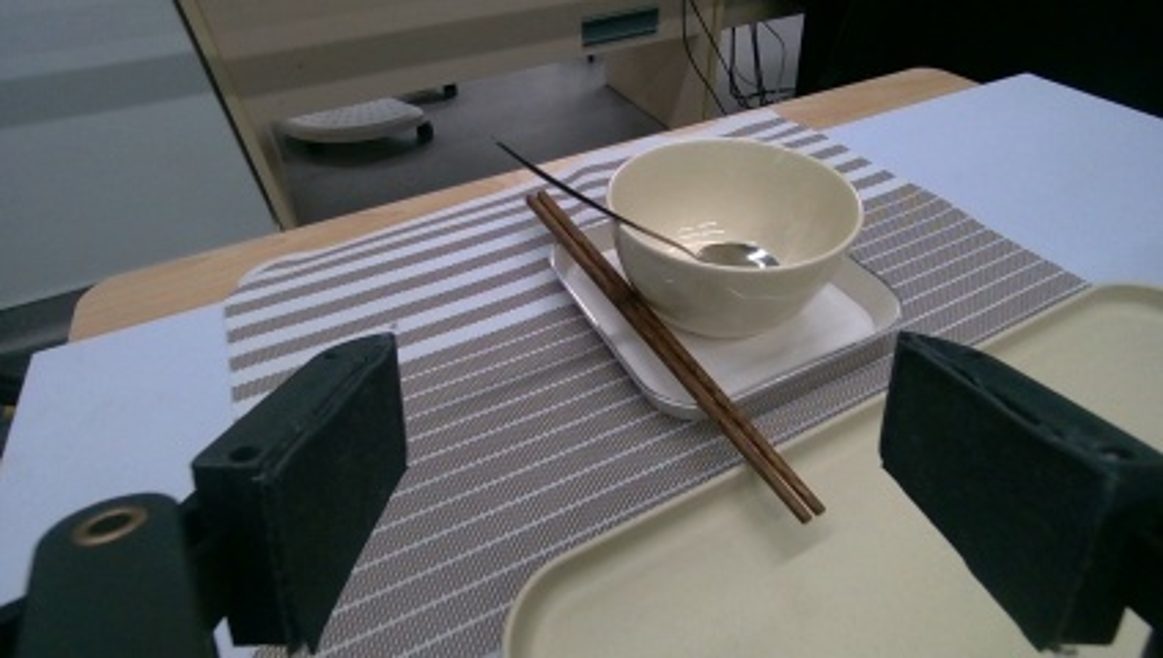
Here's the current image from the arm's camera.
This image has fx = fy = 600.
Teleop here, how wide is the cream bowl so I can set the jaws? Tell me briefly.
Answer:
In reality, the cream bowl is 11.0 centimeters wide.
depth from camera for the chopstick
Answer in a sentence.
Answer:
Looking through the camera, the chopstick is about 23.8 centimeters away.
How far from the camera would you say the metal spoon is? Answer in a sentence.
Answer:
The camera is separated from the metal spoon by 33.4 centimeters.
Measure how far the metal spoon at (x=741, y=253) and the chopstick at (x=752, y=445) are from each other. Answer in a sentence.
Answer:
Measured point to point, the metal spoon at (x=741, y=253) and the chopstick at (x=752, y=445) are 13.3 centimeters apart.
